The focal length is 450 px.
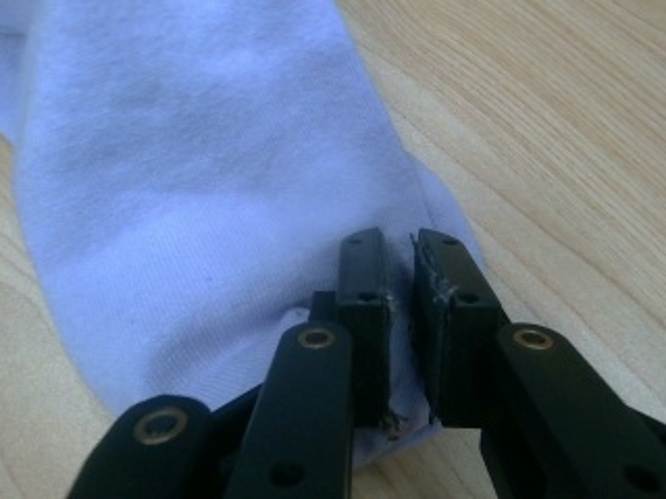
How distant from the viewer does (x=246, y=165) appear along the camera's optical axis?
0.338ft

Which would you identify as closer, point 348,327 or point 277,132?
point 348,327

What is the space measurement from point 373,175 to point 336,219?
13 millimetres

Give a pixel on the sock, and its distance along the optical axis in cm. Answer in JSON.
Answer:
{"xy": [194, 188], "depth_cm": 10.2}

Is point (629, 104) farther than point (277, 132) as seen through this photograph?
Yes

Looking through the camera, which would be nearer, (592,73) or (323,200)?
(323,200)

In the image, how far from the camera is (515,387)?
6.0 centimetres

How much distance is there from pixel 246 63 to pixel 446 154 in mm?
59

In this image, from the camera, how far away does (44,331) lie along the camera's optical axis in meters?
0.11

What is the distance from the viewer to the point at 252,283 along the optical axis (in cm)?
9.3

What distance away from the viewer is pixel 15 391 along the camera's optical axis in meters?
0.11

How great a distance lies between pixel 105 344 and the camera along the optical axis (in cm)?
9.2

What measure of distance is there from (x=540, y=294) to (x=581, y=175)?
39mm

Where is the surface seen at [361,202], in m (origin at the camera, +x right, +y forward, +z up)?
(0.006, 0.100, 0.010)

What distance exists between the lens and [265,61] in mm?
108

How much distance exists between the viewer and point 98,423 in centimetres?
10.2

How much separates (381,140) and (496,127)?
0.05 metres

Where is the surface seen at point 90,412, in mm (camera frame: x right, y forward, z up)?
(-54, 103, -37)
